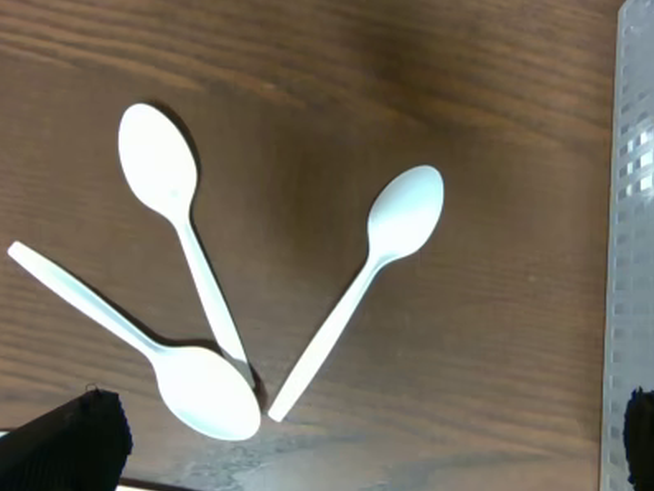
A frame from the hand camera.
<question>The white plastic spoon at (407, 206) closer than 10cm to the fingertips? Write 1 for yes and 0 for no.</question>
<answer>0</answer>
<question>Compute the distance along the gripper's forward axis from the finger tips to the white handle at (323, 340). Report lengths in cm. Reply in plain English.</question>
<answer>Around 17.2cm forward.</answer>
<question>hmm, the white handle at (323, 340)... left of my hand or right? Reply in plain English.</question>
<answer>Should be left.</answer>
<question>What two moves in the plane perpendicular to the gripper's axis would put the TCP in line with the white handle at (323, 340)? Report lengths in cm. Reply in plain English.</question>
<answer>Move the gripper 2.5cm left and 11.5cm down.</answer>
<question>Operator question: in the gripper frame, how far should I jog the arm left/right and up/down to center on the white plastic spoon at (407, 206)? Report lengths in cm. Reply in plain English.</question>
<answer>Move 2.2cm right and 5.3cm down.</answer>
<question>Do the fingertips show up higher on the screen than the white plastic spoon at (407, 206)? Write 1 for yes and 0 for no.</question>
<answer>0.</answer>
